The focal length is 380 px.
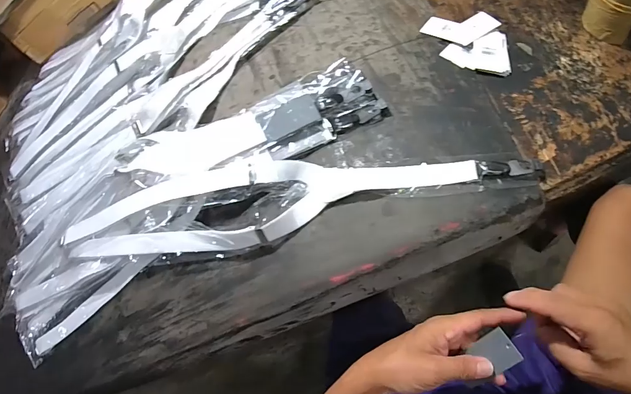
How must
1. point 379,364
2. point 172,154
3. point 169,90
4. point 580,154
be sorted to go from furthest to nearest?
1. point 169,90
2. point 172,154
3. point 580,154
4. point 379,364

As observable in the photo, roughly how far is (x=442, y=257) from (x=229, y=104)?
37.0 centimetres

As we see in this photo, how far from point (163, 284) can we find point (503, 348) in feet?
1.366

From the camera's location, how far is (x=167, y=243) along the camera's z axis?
0.463 m

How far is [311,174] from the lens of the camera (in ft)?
1.525

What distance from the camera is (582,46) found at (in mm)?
447

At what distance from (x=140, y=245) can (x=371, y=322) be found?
825 mm

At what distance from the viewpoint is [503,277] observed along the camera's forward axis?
1.101 metres

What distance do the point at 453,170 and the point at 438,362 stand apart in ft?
0.729

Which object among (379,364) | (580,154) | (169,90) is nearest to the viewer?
(379,364)

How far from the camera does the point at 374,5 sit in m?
0.555

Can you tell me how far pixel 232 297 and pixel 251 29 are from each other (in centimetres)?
42.5

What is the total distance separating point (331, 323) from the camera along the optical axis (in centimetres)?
109.3

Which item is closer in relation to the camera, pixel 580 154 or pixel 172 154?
pixel 580 154

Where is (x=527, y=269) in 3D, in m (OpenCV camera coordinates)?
(0.678, 0.220, 1.070)

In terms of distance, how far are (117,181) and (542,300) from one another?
0.530 meters

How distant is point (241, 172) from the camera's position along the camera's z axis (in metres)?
0.462

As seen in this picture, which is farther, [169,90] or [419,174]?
[169,90]

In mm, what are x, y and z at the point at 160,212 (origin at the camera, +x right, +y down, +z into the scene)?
(-206, 15, 475)

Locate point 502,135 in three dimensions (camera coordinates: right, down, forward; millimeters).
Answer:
(230, -82, 431)

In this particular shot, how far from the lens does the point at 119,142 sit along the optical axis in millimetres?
559

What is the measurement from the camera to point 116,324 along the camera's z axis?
47.1cm

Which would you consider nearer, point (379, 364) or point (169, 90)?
point (379, 364)
